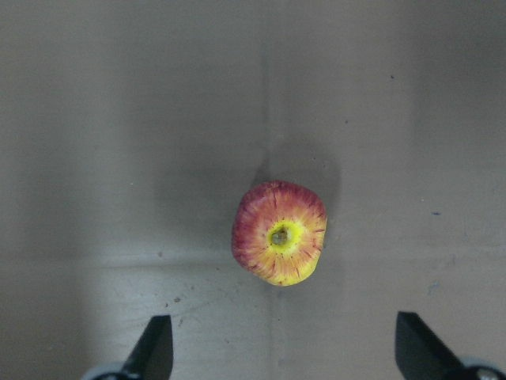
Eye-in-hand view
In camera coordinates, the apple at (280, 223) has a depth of 236 mm.
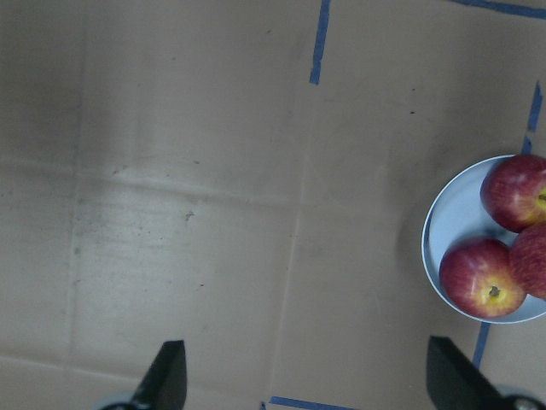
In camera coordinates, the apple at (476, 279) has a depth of 376 mm.
